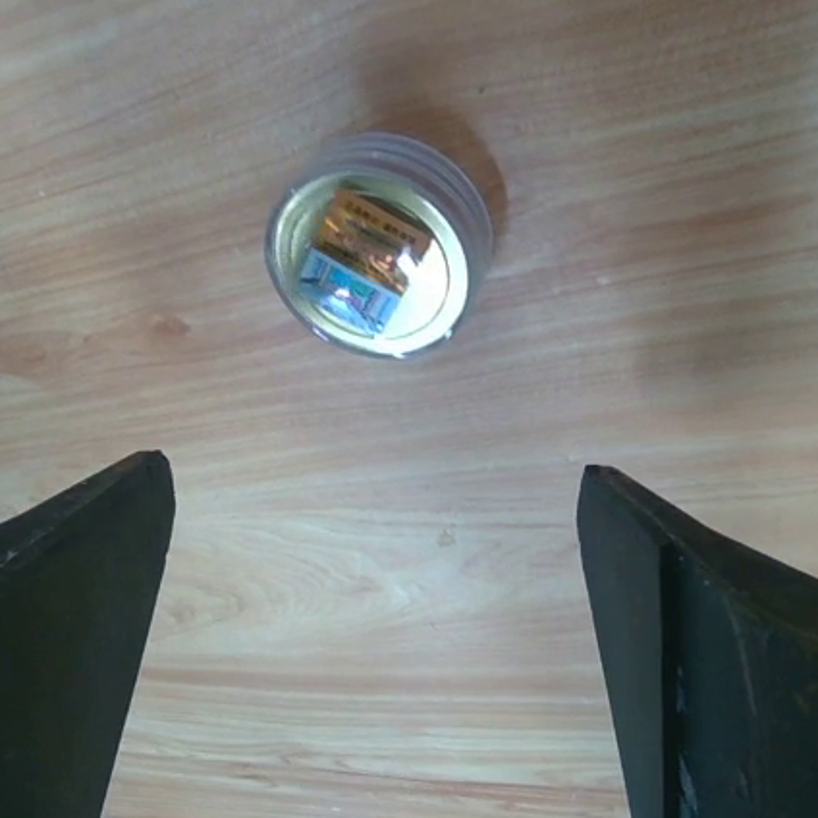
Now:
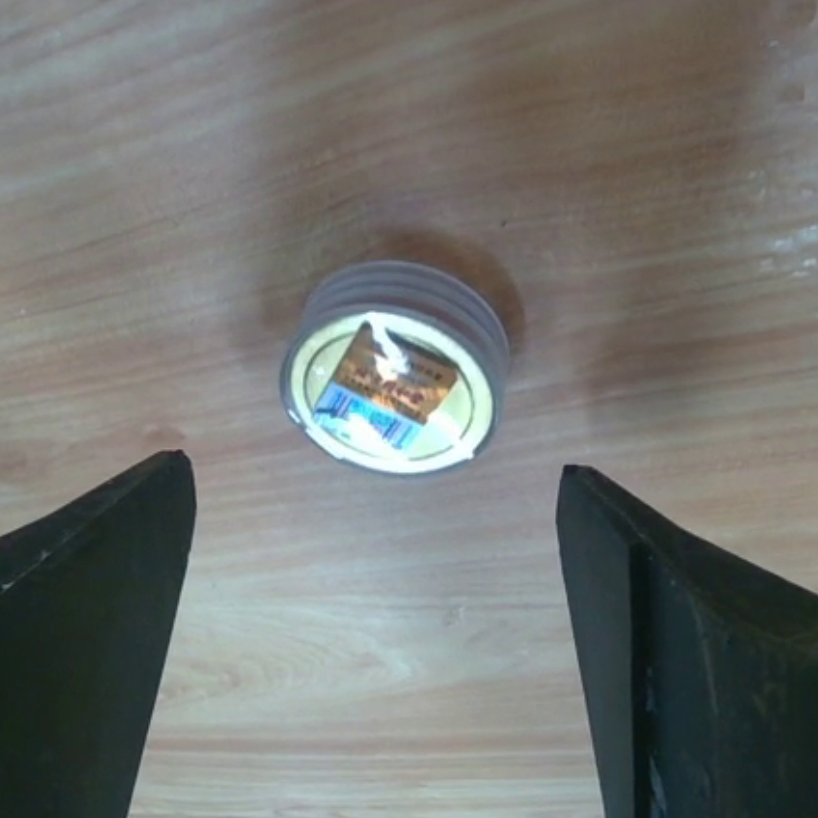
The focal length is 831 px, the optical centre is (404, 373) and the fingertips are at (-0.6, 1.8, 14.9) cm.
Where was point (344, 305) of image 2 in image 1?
[326, 169]
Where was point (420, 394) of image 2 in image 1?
[396, 260]
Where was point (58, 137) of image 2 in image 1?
[72, 8]
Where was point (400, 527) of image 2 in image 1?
[394, 431]
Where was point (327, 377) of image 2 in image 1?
[308, 241]
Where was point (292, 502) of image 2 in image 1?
[290, 402]
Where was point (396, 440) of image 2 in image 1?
[376, 314]
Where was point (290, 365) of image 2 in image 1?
[274, 230]
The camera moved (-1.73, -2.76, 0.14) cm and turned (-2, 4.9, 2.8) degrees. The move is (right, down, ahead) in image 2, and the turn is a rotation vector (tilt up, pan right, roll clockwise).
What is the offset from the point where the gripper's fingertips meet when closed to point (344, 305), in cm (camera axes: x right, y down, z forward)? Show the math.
Same point in image 1: (326, 169)
Lens distortion: small
Corrected for the turn = (326, 169) rotated by (2, -4.9, -2.8) degrees = (242, 141)
Parallax in y = 141 - 305 = -164 px
Pixels from centre = 141 - 373 = -232 px
Depth = (focal length * move down - pixels from centre * move ahead) / parallax = (831 * (-2.76) - (-232) * 0.14) / (-164) = (-2293.56 - (-32.48)) / (-164) = -2261.08 / (-164) = 13.8 cm
Right of the camera = (x - centre x) * depth / focal length = (344 - 404) * 13.8 / 831 = -1.0 cm
Down from the camera = (y - centre y) * depth / focal length = (305 - 373) * 13.8 / 831 = -1.1 cm
From the fingertips = (right, down, depth) - fingertips = (-1.0, -1.1, 13.8) - (-0.6, 1.8, 14.9) = (-0.4, -2.9, -1.1) cm
If I closed now, would that point be between the fingertips? no
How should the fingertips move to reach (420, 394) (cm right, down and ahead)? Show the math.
Same point in image 1: (396, 260)
Lens distortion: small
Corrected for the turn = (396, 260) rotated by (2, -4.9, -2.8) degrees = (318, 232)
Parallax in y = 232 - 394 = -162 px
Pixels from centre = 232 - 373 = -141 px
Depth = (focal length * move down - pixels from centre * move ahead) / parallax = (831 * (-2.76) - (-141) * 0.14) / (-162) = (-2293.56 - (-19.74)) / (-162) = -2273.82 / (-162) = 14.0 cm
Right of the camera = (x - centre x) * depth / focal length = (420 - 404) * 14.0 / 831 = 0.3 cm
Down from the camera = (y - centre y) * depth / focal length = (394 - 373) * 14.0 / 831 = 0.4 cm
From the fingertips = (right, down, depth) - fingertips = (0.3, 0.4, 14.0) - (-0.6, 1.8, 14.9) = (0.9, -1.4, -0.9) cm
If I closed now, would that point be between the fingertips? maybe
